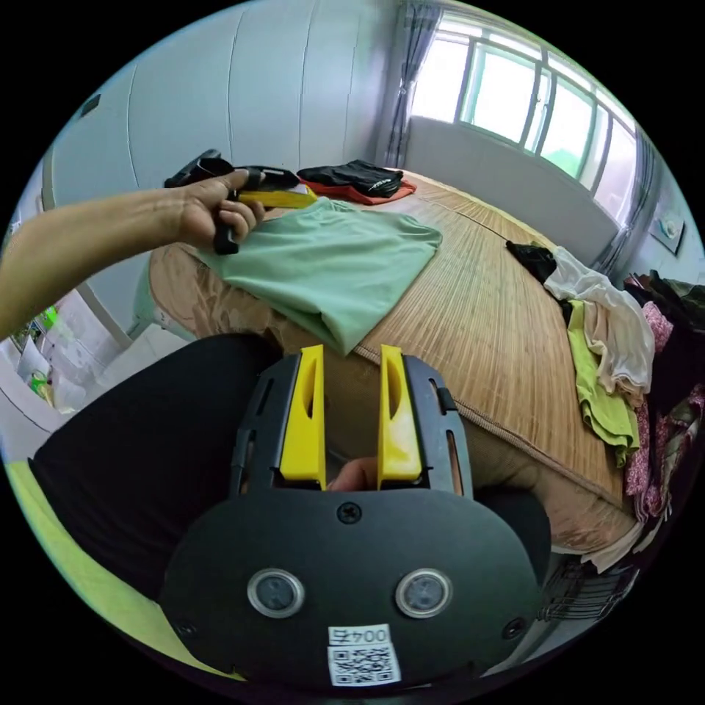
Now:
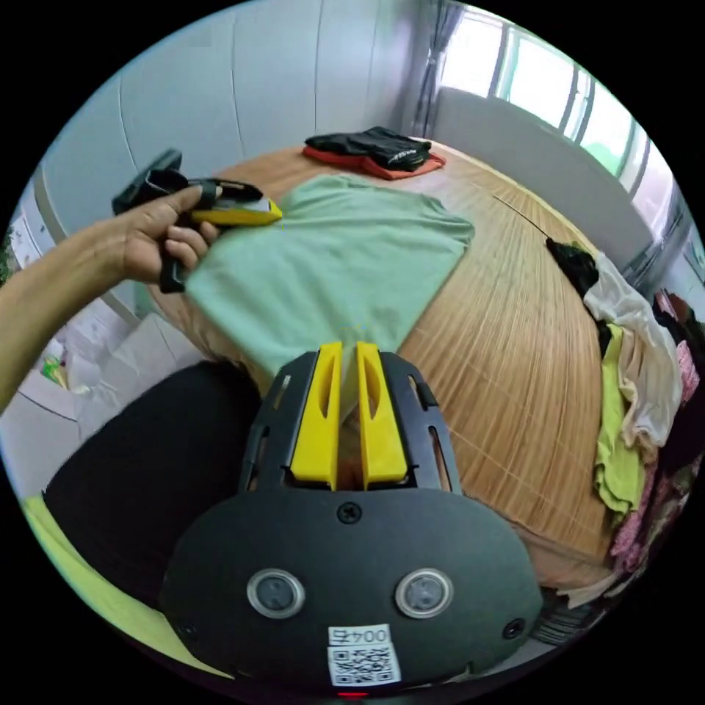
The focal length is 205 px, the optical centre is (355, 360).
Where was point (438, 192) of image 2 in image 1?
[411, 212]
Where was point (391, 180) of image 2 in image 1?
[371, 205]
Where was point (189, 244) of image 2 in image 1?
moved
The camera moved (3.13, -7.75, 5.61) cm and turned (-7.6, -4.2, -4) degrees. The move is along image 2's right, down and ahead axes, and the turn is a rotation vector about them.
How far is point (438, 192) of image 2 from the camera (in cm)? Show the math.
In image 1: (411, 212)
Lens distortion: too large to triangulate
Estimated depth ≈ 37.8 cm
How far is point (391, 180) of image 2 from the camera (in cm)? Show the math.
In image 1: (371, 205)
Lens distortion: too large to triangulate
Estimated depth ≈ 37.7 cm
